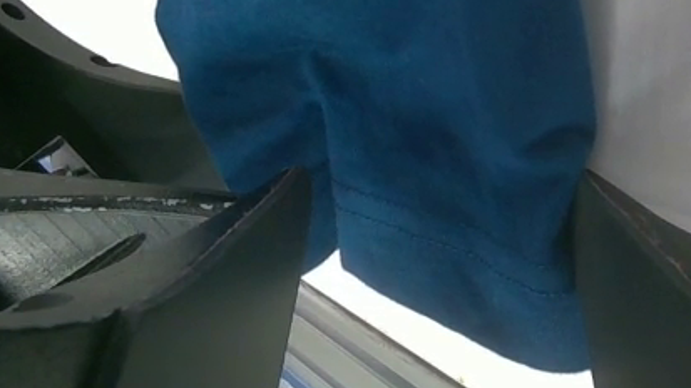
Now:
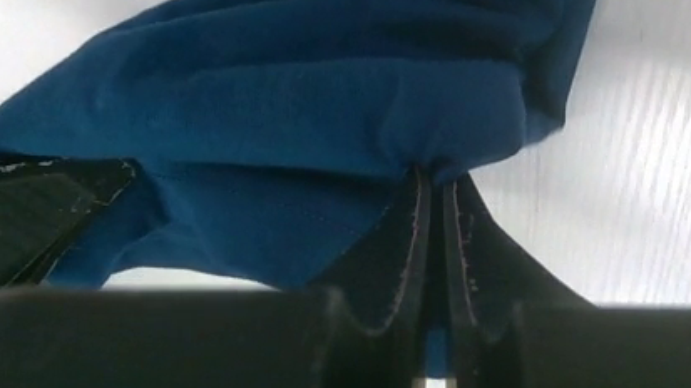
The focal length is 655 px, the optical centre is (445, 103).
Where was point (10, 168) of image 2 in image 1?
moved
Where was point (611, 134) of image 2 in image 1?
out of view
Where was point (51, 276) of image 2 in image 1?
moved
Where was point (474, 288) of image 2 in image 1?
on the gripper
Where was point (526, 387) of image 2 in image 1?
on the gripper
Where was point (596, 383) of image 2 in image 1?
on the gripper
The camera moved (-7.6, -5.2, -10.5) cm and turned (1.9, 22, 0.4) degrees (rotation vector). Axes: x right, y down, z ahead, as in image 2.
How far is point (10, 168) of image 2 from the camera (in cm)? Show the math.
Same point in image 1: it moved, so can't triangulate
Estimated depth ≈ 17.0 cm
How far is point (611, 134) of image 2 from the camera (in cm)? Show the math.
Same point in image 1: out of view, so can't triangulate
Estimated depth ≈ 23.3 cm
